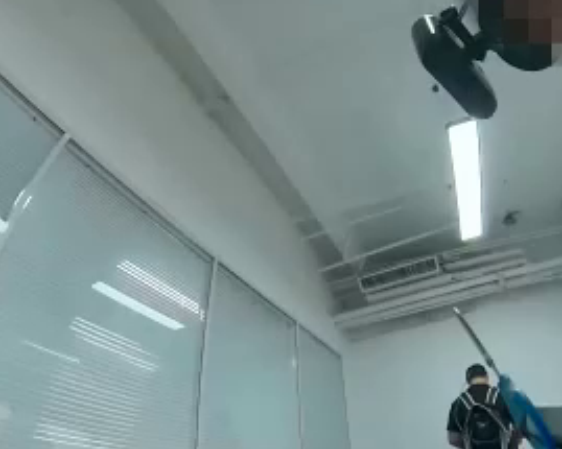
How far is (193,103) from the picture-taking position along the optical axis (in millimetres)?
2541

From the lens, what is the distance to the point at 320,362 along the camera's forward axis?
2.91 meters

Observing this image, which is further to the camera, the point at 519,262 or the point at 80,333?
the point at 519,262

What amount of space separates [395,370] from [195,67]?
352.3 cm

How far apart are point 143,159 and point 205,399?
1380 mm

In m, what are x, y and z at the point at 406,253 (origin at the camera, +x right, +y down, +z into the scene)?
(1.515, 0.316, 3.646)

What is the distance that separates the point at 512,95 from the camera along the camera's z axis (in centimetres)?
210.7

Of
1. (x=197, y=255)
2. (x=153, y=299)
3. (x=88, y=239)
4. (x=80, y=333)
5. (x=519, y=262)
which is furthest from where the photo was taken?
(x=519, y=262)

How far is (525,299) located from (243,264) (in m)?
3.20

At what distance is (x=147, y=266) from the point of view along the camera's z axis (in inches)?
63.09

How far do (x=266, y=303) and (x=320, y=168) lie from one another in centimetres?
131.1

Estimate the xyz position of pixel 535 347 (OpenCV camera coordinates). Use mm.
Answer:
(2744, 1213, 2529)

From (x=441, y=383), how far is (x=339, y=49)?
129.67 inches

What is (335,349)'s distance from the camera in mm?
3344

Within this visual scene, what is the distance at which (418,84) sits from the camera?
226.5 centimetres

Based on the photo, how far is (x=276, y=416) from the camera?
194.6 centimetres

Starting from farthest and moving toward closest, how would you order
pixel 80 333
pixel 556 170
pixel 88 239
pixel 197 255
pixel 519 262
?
1. pixel 519 262
2. pixel 556 170
3. pixel 197 255
4. pixel 88 239
5. pixel 80 333

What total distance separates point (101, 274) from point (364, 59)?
212.0 centimetres

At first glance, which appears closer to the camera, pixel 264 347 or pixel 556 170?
pixel 264 347

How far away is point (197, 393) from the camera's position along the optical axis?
58.77 inches

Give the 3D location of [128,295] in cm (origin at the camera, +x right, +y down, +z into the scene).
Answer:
(-72.2, 30.2, 143.1)

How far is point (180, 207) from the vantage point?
1.99 metres

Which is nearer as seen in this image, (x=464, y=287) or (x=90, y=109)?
(x=90, y=109)
